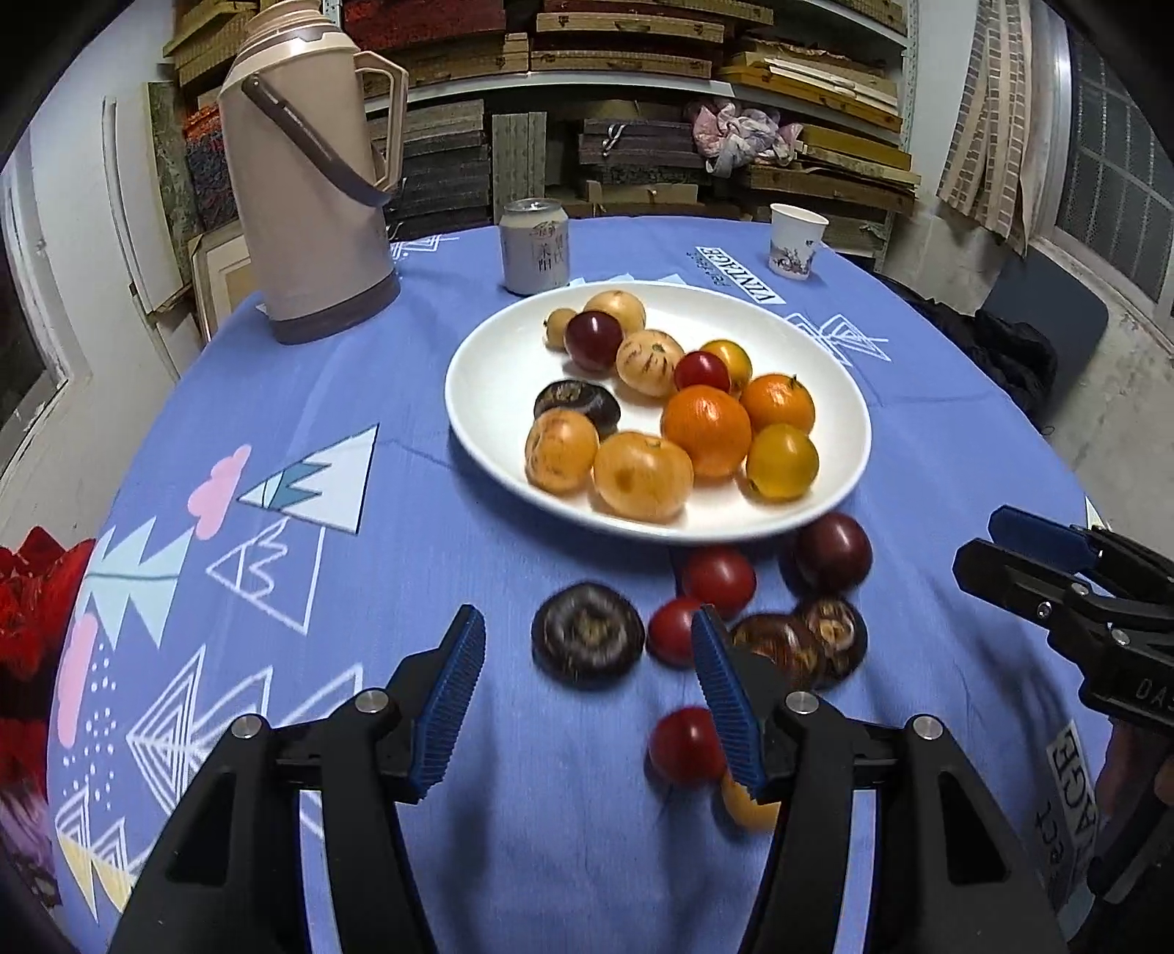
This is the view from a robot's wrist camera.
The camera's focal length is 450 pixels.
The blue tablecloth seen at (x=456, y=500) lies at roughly 9 inches from the camera.
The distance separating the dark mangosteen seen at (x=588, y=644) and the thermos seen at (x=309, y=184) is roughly 17 inches.
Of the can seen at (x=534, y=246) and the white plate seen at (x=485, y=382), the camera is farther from the can.
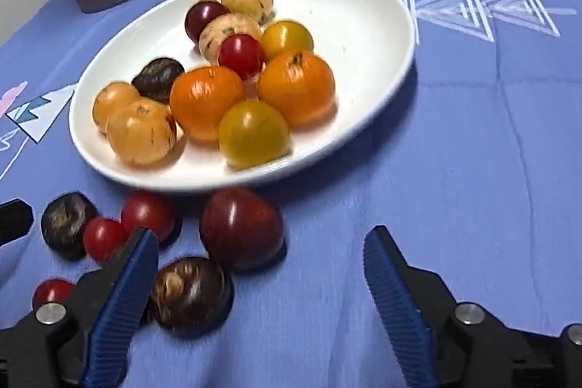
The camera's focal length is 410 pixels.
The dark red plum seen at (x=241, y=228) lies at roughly 7 inches from the camera.
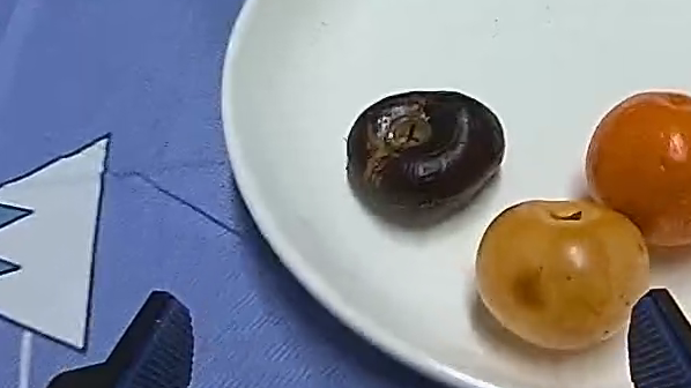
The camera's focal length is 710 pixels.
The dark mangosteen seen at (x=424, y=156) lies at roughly 8 inches from the camera.
